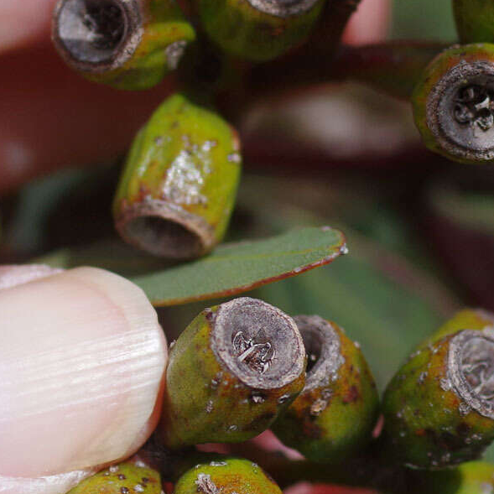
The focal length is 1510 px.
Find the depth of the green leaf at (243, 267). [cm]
approximately 11.0 cm
